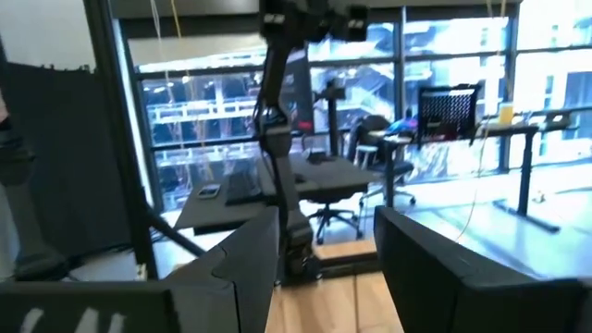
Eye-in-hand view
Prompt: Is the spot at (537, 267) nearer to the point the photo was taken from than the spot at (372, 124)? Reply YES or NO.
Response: YES.

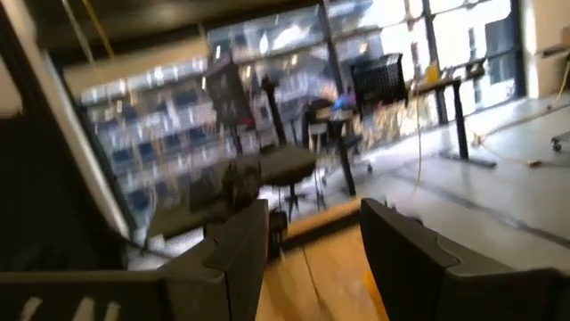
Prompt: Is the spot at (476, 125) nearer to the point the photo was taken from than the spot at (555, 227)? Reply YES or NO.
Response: NO.

